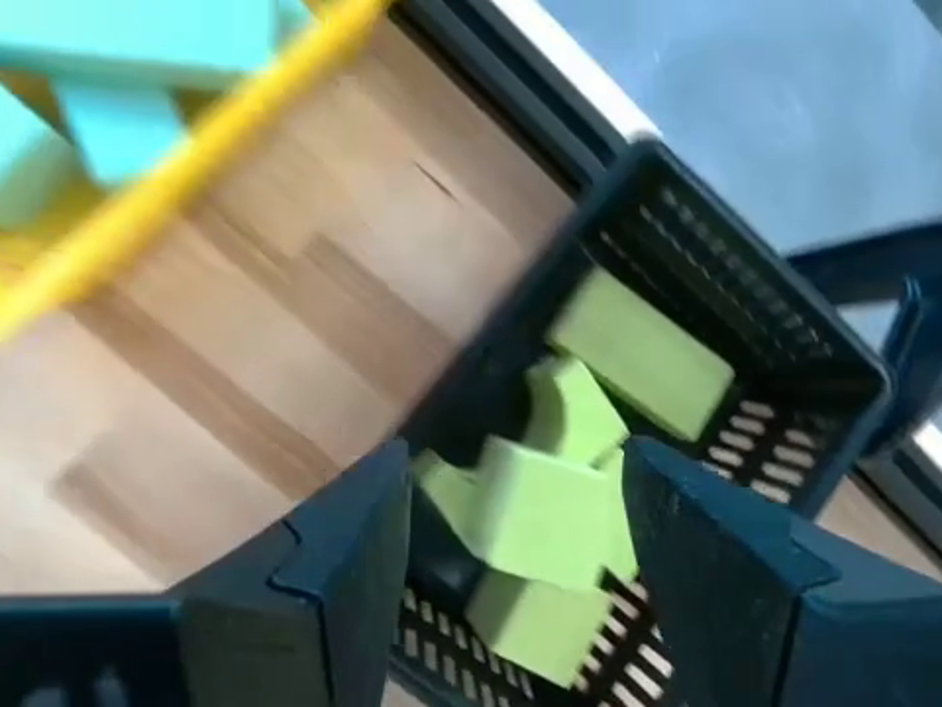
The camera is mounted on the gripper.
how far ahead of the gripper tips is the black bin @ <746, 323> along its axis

4.1 inches.

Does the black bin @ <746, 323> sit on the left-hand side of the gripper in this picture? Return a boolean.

False

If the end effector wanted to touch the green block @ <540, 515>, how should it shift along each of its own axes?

Right 0.3 inches, down 1.4 inches, forward 1.5 inches.

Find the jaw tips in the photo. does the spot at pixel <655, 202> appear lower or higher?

Higher.

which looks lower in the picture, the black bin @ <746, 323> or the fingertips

The fingertips.

